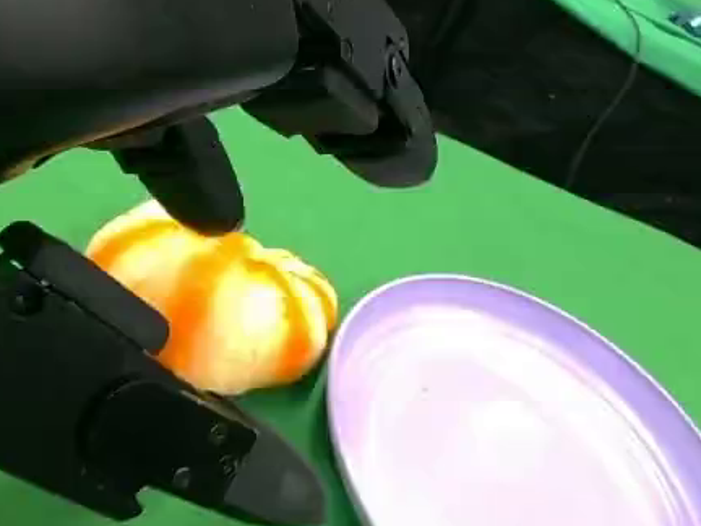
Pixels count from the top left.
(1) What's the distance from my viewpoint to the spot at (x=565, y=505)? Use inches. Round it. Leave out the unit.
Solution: 11
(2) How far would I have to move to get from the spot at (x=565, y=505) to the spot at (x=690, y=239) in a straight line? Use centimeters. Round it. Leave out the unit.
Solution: 71
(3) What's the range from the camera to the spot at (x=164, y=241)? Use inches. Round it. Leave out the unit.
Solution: 9
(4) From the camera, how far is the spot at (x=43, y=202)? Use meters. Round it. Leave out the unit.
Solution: 0.30
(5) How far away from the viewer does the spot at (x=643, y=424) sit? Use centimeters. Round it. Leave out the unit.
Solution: 33
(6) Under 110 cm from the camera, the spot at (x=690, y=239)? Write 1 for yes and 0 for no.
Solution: 1
